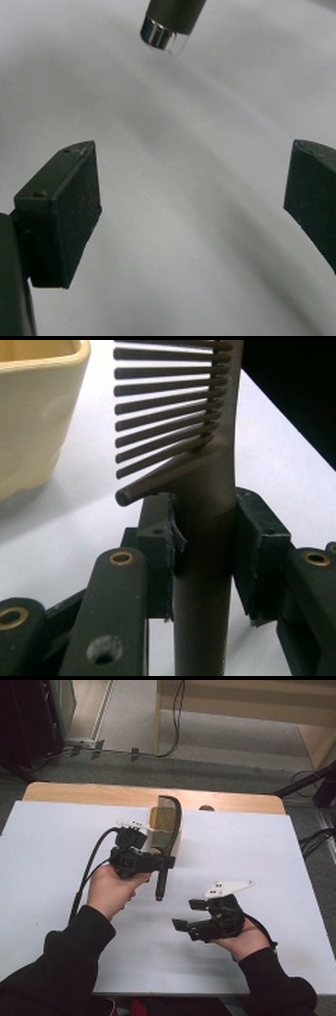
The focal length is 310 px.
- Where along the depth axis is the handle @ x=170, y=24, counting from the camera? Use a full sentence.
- The handle @ x=170, y=24 has a depth from the camera of 11.3 centimetres.
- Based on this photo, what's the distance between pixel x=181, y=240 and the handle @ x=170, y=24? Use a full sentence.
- Pixel x=181, y=240 and the handle @ x=170, y=24 sit about 9.6 centimetres from each other.
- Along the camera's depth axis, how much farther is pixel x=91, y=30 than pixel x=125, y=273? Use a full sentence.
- Pixel x=91, y=30 sits deeper in the scene than pixel x=125, y=273, by 10.3 centimetres.
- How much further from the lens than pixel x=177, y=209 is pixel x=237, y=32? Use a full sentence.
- From the viewpoint, pixel x=237, y=32 is farther than pixel x=177, y=209 by approximately 5.1 centimetres.
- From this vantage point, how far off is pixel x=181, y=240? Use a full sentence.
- From the lens, pixel x=181, y=240 is about 15.0 centimetres away.
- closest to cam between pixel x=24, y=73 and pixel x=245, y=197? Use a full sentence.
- Of pixel x=24, y=73 and pixel x=245, y=197, the camera is closer to pixel x=245, y=197.
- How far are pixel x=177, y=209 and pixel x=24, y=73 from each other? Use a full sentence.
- In the real scene, pixel x=177, y=209 and pixel x=24, y=73 are separated by 17.9 centimetres, point to point.
